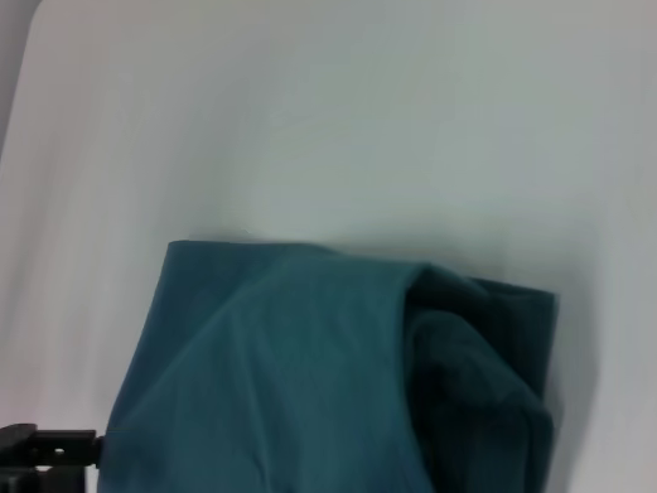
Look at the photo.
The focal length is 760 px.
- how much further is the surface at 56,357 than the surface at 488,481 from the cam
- 35.4 cm.
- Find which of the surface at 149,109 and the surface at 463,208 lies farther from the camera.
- The surface at 149,109.
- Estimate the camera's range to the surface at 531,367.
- 28.7 cm.
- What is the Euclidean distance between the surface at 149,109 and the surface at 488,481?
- 42.7 cm.
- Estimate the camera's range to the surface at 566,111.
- 31.5 cm.
